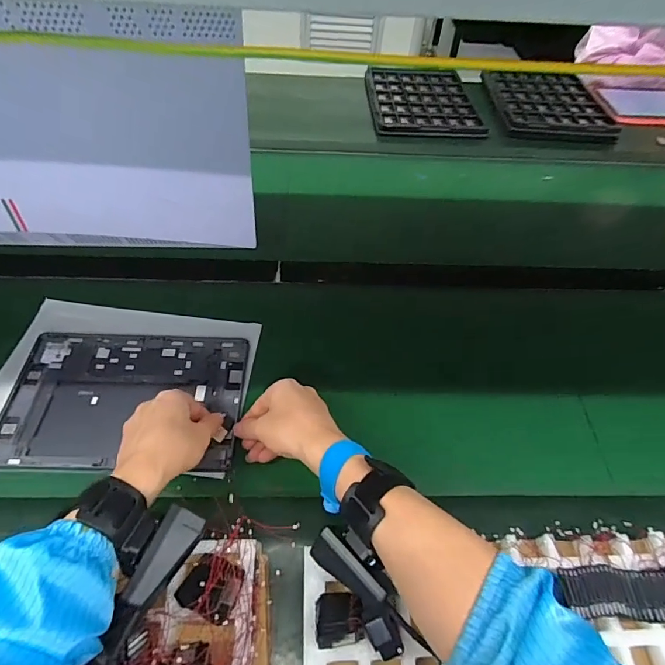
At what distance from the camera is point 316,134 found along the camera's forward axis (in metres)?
0.832

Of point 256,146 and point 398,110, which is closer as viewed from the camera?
point 256,146

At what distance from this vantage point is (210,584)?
0.342 metres

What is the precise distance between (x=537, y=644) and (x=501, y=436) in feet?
1.298

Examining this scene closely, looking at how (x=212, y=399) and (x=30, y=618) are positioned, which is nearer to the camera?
(x=30, y=618)

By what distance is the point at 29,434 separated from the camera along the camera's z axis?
0.466 meters

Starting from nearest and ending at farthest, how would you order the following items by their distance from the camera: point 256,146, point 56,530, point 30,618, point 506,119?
1. point 30,618
2. point 56,530
3. point 256,146
4. point 506,119

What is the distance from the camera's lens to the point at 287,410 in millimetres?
410

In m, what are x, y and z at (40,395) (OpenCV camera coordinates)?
(-0.330, 0.071, 0.492)

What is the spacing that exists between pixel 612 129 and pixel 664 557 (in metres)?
0.807

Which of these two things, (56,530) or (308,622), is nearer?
(56,530)

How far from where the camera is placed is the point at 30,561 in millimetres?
255

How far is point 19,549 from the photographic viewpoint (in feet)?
0.850

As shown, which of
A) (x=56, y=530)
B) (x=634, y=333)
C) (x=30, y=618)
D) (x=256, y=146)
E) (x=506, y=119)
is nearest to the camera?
(x=30, y=618)

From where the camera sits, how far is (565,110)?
3.068 ft

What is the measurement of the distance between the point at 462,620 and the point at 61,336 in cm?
52.7

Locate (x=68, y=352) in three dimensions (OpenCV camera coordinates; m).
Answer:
(-0.319, 0.024, 0.526)

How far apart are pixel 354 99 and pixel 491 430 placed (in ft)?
2.368

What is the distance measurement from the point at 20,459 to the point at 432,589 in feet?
1.394

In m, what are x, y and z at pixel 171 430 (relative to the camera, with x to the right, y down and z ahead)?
(-0.137, 0.084, 0.370)

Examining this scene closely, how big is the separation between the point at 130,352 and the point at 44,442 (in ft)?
0.429

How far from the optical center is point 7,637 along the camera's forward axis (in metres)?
0.231

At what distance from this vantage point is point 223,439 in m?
0.468
